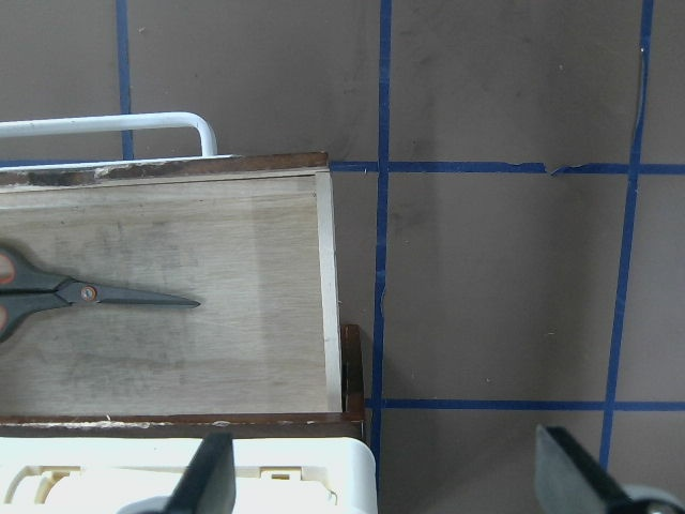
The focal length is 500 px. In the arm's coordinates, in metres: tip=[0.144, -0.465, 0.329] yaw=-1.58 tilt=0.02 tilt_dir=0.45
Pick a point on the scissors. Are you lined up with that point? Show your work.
Scissors: pixel (29, 289)
Going straight down, the gripper lands at: (362, 288)
Gap right in the picture ~ -0.243 m
Gap up in the picture ~ 0.025 m
Picture right, in the arm's axes = (cos(yaw), sin(yaw)) = (cos(-1.58), sin(-1.58)) = (-0.009, -1.000)
Picture up, in the arm's axes = (-sin(yaw), cos(yaw)) = (1.000, -0.009)
Move = gap right * picture right + gap up * picture up = -0.243 * (-0.009, -1.000) + 0.025 * (1.000, -0.009) = (0.027, 0.243) m
New position = tip + move = (0.144, -0.465) + (0.027, 0.243) = (0.171, -0.222) m
Length of the move = sqrt(0.027**2 + 0.243**2) = 0.244 m
Lined up (within 0.02 m)? 0.244 >= 0.02, so no
